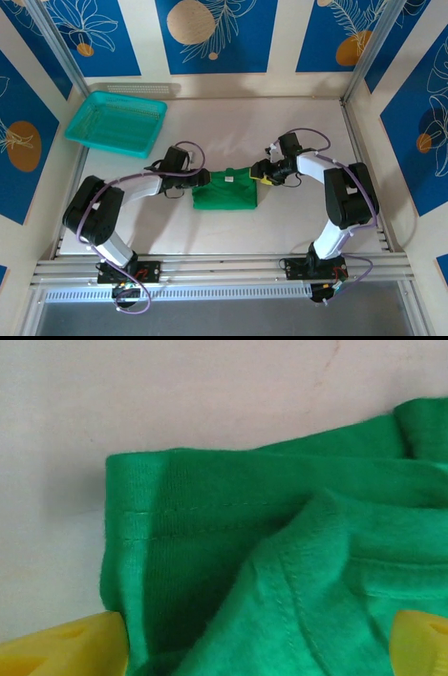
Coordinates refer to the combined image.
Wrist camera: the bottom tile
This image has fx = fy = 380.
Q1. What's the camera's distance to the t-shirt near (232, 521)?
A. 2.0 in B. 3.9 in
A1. B.

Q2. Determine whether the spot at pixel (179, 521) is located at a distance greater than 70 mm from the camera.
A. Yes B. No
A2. A.

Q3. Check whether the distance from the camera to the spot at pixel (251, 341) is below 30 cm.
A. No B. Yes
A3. B.

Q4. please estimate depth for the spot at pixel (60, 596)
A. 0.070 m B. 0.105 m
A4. B.

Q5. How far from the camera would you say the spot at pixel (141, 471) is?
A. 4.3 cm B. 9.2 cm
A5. B.

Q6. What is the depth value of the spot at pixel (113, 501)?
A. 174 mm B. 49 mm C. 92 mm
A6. C.

